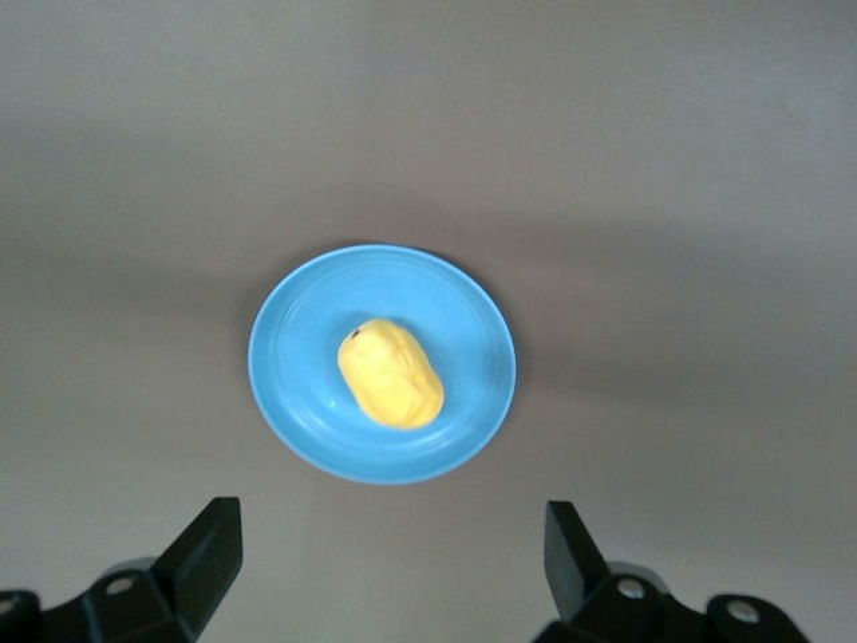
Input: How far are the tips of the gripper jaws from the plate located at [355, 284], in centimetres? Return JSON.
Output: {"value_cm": 23.7}
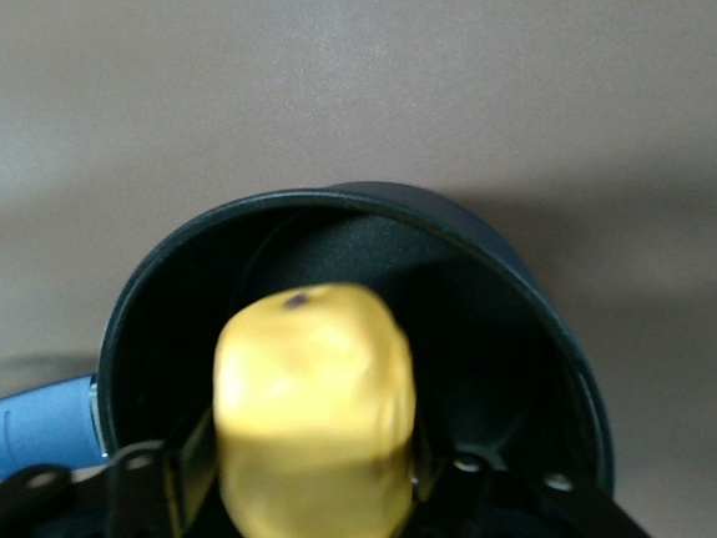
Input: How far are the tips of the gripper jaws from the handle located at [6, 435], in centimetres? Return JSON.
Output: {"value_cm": 11.9}
